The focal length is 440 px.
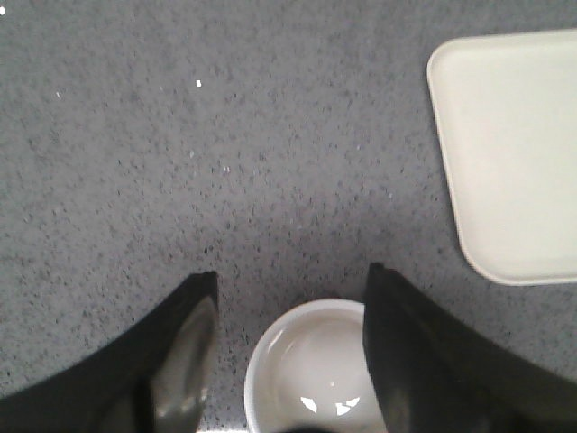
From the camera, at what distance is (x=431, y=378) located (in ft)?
0.26

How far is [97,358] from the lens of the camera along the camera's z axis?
0.248 feet

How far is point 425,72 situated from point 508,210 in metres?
0.14

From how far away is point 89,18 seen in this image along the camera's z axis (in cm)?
44.3

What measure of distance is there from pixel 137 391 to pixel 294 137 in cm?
32.4

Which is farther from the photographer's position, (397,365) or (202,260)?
(202,260)

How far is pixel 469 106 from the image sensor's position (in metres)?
0.38

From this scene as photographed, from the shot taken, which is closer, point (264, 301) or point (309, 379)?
point (309, 379)

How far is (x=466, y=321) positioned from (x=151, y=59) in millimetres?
351

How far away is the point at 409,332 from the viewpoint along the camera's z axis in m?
0.09

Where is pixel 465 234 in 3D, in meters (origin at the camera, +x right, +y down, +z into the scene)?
(0.134, 0.029, 0.339)

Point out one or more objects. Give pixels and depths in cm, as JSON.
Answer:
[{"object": "mug", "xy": [312, 365], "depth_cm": 31.1}, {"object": "plate", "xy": [464, 238], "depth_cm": 33.2}]

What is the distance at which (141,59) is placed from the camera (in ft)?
1.38

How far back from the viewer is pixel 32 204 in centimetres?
37.4

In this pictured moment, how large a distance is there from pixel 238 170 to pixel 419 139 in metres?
0.15

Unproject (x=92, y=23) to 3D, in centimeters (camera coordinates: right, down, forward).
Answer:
(-19.4, -17.1, 44.0)

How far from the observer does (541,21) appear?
40.8 cm

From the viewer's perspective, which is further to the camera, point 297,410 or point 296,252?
point 296,252
